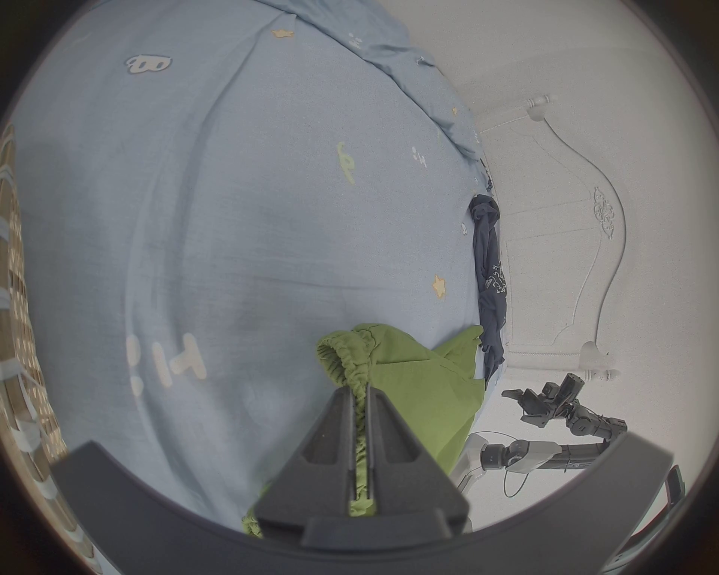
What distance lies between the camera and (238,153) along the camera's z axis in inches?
4.39

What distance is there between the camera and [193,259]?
3.68 inches

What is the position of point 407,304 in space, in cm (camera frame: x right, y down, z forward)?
(5.9, 2.0, 23.6)

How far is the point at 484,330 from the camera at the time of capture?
456 millimetres

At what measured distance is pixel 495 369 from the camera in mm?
578

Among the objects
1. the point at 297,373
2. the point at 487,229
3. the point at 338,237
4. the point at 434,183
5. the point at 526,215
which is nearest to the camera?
the point at 297,373

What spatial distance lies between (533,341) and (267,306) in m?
1.05

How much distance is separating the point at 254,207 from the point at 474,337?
1.439ft

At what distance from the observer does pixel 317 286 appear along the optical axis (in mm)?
154

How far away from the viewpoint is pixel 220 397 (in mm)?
96

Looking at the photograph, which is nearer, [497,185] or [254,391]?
[254,391]

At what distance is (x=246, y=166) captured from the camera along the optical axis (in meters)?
0.12

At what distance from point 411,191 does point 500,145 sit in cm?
105.0

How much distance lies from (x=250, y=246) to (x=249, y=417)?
117 mm

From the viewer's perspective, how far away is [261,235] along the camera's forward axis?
0.409ft

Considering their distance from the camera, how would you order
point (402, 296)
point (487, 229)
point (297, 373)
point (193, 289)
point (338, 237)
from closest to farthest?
point (193, 289), point (297, 373), point (338, 237), point (402, 296), point (487, 229)

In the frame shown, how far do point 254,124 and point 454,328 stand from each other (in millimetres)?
407

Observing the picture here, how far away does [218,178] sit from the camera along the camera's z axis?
10.3 cm

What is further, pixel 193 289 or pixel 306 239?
pixel 306 239

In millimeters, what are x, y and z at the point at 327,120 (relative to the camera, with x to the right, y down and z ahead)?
(-35, -184, 170)

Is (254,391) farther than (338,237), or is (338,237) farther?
(338,237)

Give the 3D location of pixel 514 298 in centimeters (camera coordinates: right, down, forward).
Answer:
(72.7, 5.1, 76.0)

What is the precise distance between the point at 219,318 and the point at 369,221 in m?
0.17
